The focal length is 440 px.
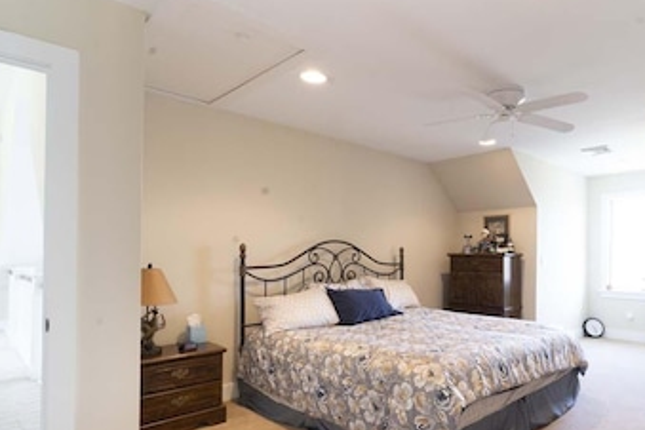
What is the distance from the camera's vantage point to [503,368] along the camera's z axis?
2640 mm

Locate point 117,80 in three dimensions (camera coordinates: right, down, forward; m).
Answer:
(-0.94, -0.64, 2.51)

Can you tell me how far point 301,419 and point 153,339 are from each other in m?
1.27

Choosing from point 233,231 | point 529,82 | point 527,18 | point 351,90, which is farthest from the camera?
point 233,231

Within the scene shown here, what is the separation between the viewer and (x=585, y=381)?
3851 mm

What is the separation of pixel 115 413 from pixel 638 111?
4179 mm

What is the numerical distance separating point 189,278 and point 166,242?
0.35 metres

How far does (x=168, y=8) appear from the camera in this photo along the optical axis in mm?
2506

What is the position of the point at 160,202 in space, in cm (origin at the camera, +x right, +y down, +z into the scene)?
(-119, -7, 394)

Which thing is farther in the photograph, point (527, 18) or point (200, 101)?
point (200, 101)

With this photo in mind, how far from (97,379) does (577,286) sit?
19.8 ft

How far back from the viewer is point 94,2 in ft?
8.22

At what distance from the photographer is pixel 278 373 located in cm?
346

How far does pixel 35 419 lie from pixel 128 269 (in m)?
2.18

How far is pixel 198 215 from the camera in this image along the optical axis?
4.10m

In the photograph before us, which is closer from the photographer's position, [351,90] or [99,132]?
[99,132]

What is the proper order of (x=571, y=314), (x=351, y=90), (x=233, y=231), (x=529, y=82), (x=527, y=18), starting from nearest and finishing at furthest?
(x=527, y=18) → (x=529, y=82) → (x=351, y=90) → (x=233, y=231) → (x=571, y=314)

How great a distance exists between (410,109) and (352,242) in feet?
5.97

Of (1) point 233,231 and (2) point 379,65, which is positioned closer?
(2) point 379,65

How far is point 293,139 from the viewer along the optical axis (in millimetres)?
4654

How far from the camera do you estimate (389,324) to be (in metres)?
3.83

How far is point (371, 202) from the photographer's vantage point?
17.1 feet

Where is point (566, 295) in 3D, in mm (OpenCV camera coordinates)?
(3554, 1180, 5671)
